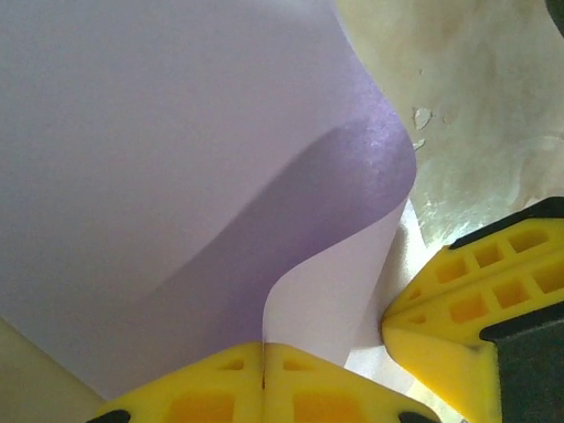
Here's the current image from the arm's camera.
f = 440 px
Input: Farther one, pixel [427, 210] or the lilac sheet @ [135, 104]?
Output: pixel [427, 210]
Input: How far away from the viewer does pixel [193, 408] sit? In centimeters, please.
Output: approx. 7.3 cm
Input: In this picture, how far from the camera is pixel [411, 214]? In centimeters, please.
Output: approx. 14.7 cm
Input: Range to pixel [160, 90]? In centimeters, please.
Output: approx. 8.3 cm
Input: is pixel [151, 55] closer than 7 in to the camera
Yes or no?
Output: yes
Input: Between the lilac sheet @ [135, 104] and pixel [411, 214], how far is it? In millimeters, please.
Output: approx. 99 mm
